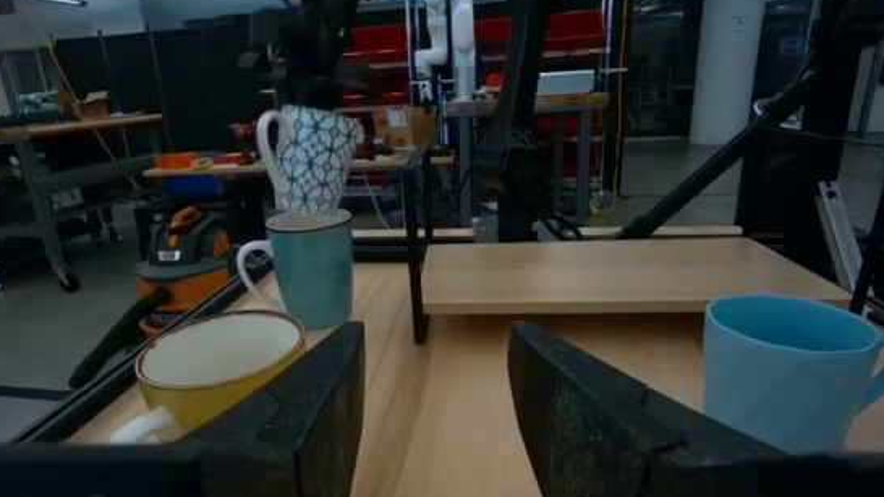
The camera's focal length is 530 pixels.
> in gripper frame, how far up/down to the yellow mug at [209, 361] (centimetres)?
down: 9.7
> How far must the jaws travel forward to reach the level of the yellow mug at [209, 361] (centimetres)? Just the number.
15.6
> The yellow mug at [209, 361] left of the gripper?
yes
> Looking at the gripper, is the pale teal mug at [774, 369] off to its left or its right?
right
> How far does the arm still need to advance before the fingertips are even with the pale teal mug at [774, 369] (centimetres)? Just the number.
17.1
